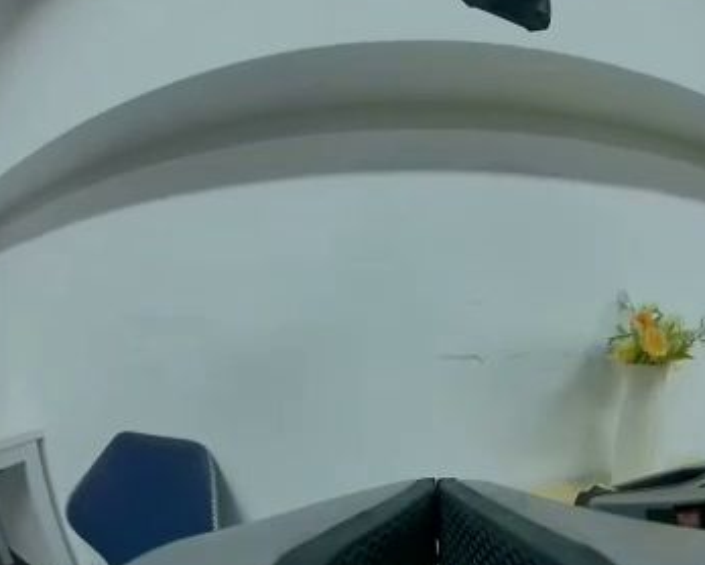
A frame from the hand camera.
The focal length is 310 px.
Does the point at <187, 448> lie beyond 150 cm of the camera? no
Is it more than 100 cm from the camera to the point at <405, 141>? no
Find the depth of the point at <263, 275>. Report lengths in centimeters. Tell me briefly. Roughly 63.8 cm.
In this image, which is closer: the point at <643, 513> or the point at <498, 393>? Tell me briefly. The nearer one is the point at <643, 513>.
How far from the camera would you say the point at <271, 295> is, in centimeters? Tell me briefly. Close to 62.6 cm.
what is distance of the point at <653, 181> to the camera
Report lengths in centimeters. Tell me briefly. It's roughly 48.2 cm from the lens.
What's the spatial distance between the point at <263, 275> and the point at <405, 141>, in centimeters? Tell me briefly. Around 39.5 cm, point to point.
